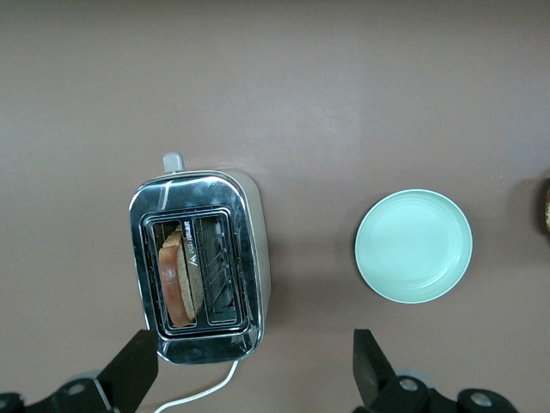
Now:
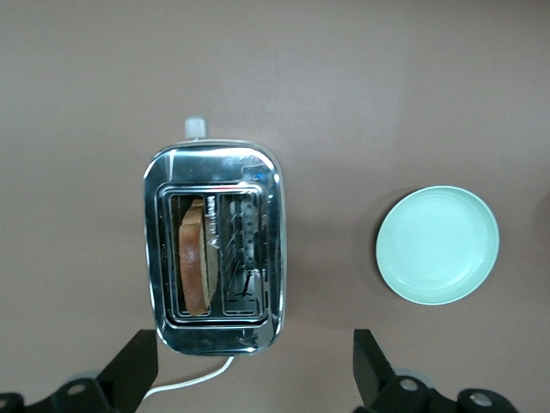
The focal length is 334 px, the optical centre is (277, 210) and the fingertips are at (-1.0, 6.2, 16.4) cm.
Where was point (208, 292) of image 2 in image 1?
[193, 305]
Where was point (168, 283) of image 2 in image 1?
[157, 301]
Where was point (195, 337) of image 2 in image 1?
[186, 347]
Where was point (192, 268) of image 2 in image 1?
[171, 285]
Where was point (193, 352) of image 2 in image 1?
[186, 361]
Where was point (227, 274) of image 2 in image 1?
[211, 289]
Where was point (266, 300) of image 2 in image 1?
[245, 309]
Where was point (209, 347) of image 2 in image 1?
[199, 355]
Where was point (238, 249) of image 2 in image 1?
[226, 266]
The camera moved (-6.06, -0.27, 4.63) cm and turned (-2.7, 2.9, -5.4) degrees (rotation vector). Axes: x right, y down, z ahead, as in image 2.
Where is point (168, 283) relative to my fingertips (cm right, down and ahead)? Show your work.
In image 1: (157, 301)
Lens distortion: small
Without the rotation = (157, 301) rotated by (2.7, -2.9, 5.4) degrees = (132, 273)
Shift in x = 132 - 168 = -36 px
Pixels from centre = 132 - 277 = -145 px
Depth = (focal length · move right - pixels from centre · move ahead) / shift = (334 · (-6.06) - (-145) · 4.63) / (-36) = (-2024.04 - (-671.35)) / (-36) = -1352.69 / (-36) = 37.6 cm
Right of the camera ≈ -12.4 cm
Down from the camera ≈ 8.3 cm
Offset = (right, down, depth) - fingertips = (-12.4, 8.3, 37.6) - (-1.0, 6.2, 16.4) = (-11.4, 2.1, 21.2) cm
Would closing now pinch that exact spot? no
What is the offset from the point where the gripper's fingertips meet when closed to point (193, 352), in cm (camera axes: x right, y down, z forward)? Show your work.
In image 1: (186, 361)
Lens distortion: small
Without the rotation = (186, 361) rotated by (2.7, -2.9, 5.4) degrees = (156, 335)
Shift in x = 156 - 193 = -37 px
Pixels from centre = 156 - 277 = -121 px
Depth = (focal length · move right - pixels from centre · move ahead) / shift = (334 · (-6.06) - (-121) · 4.63) / (-37) = (-2024.04 - (-560.23)) / (-37) = -1463.81 / (-37) = 39.6 cm
Right of the camera = (x - centre x) · depth / focal length = (193 - 277) · 39.6 / 334 = -10.0 cm
Down from the camera = (y - centre y) · depth / focal length = (352 - 210) · 39.6 / 334 = 16.8 cm
Offset = (right, down, depth) - fingertips = (-10.0, 16.8, 39.6) - (-1.0, 6.2, 16.4) = (-9.0, 10.6, 23.2) cm
Would closing now pinch that exact spot? no
